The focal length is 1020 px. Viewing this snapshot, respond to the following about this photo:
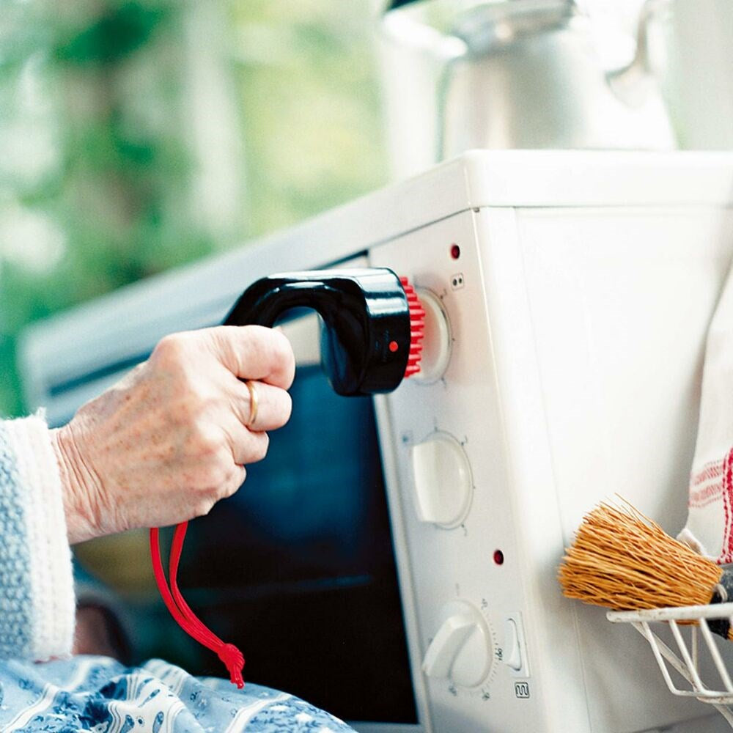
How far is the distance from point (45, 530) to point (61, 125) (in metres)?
1.71

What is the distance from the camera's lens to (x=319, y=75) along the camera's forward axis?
1994mm

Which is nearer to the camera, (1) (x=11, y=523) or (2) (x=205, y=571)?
(1) (x=11, y=523)

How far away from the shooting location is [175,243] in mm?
2031

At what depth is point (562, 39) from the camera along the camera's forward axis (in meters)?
0.73

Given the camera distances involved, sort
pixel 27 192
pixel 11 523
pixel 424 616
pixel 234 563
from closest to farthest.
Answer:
pixel 11 523 → pixel 424 616 → pixel 234 563 → pixel 27 192

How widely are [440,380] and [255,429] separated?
0.12 meters

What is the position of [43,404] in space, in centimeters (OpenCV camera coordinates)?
(-35, 4, 109)

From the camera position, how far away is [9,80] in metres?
2.03

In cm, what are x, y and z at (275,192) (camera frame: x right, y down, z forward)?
(-18, -34, 202)

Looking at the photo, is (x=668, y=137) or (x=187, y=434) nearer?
(x=187, y=434)

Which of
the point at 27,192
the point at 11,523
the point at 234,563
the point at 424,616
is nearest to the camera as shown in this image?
the point at 11,523

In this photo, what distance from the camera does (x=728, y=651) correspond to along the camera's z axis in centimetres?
63

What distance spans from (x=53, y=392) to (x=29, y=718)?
0.57 m

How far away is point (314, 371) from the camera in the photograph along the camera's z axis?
0.73m

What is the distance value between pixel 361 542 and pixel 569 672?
0.63 feet

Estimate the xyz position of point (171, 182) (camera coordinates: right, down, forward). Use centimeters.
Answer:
(-40, -37, 206)

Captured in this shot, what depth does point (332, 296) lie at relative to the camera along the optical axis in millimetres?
586

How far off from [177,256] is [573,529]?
1564 mm

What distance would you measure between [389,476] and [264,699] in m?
0.18

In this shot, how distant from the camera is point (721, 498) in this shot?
57 cm

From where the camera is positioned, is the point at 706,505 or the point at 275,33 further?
the point at 275,33

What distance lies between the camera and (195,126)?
206 centimetres
